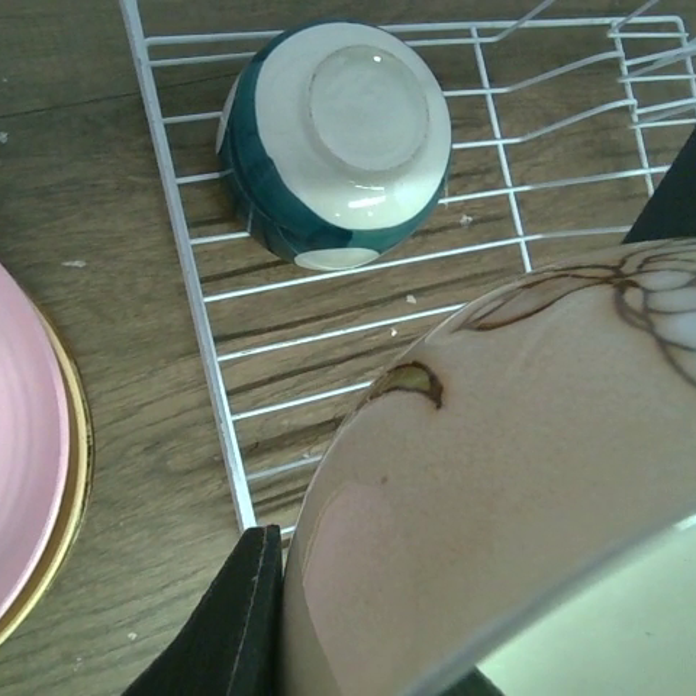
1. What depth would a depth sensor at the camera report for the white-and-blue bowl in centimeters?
23.5
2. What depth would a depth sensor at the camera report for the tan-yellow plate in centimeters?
23.0
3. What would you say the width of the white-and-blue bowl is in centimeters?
10.7
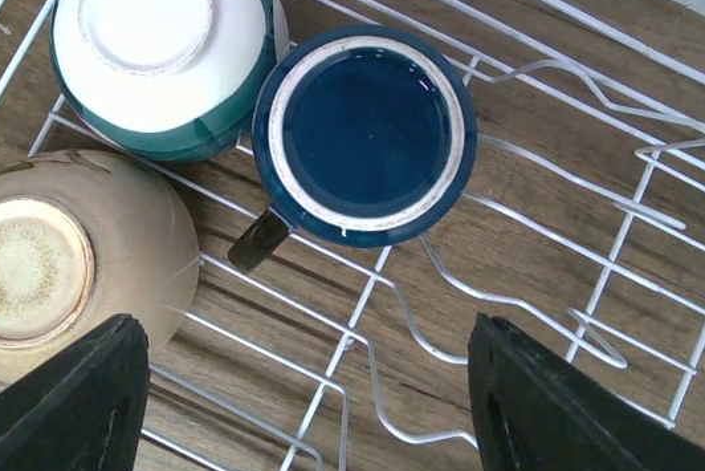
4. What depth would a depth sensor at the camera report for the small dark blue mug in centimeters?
18.1
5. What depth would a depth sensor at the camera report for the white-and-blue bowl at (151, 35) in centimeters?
21.2
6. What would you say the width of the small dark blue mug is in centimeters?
7.9
